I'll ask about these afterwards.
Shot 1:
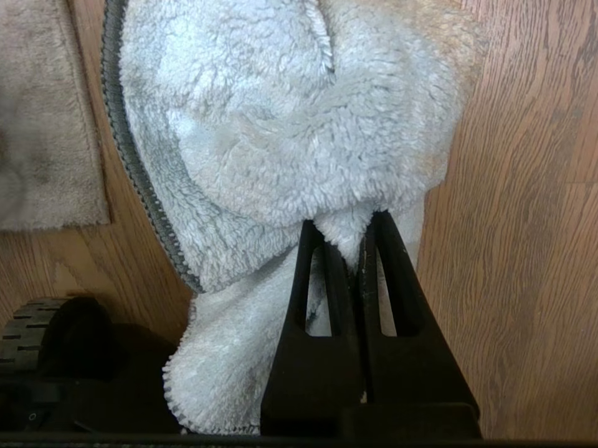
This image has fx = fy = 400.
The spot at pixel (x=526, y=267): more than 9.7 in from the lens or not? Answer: yep
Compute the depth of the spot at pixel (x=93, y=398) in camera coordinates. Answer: 14.3 in
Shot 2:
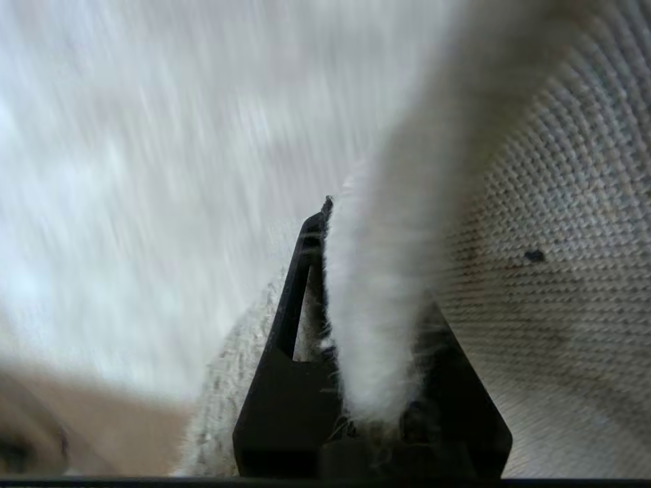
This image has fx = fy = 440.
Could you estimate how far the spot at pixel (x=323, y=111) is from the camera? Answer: 8.6 in
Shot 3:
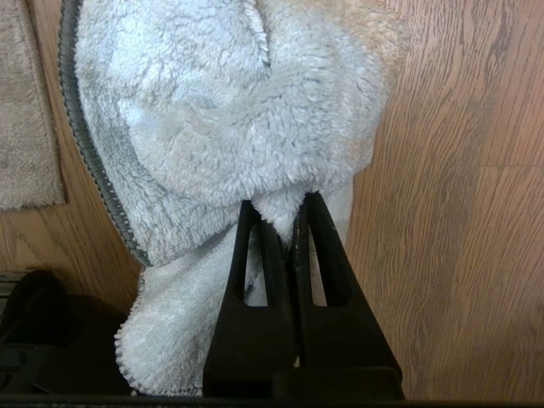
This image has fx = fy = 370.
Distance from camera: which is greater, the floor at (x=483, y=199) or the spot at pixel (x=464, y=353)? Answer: the spot at pixel (x=464, y=353)
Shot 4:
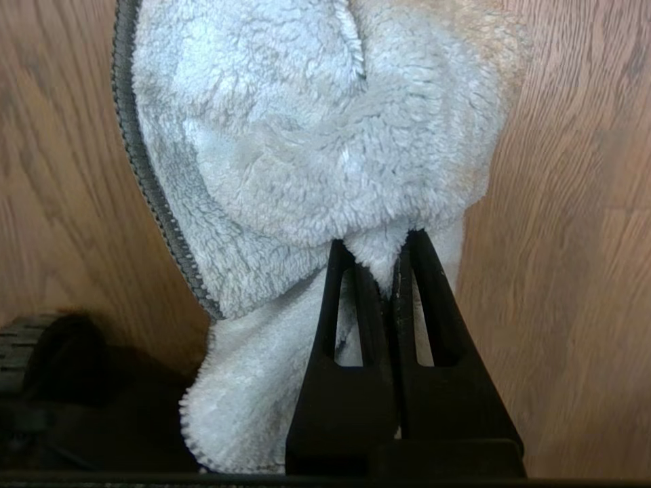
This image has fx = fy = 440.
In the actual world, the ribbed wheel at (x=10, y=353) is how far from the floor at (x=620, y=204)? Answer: 24.7 in
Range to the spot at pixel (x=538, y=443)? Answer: 22.5 in
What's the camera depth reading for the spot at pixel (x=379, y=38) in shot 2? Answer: 7.5 in
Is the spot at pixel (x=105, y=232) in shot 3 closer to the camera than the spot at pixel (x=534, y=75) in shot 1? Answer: nope
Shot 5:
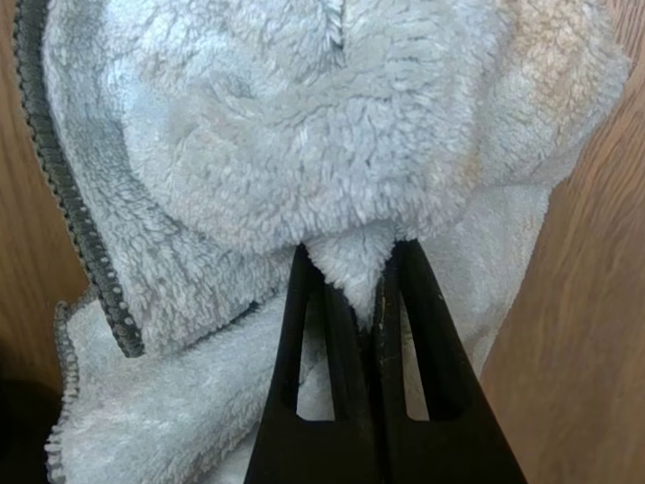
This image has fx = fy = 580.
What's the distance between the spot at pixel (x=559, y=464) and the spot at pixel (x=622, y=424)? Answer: 2.8 in
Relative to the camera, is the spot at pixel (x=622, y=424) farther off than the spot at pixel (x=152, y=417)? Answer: yep
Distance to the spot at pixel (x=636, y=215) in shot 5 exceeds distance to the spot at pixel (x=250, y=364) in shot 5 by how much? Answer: 13.1 in
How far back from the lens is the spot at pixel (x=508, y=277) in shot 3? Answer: 20.8 in
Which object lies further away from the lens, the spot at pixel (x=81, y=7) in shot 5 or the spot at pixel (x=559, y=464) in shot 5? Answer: the spot at pixel (x=559, y=464) in shot 5
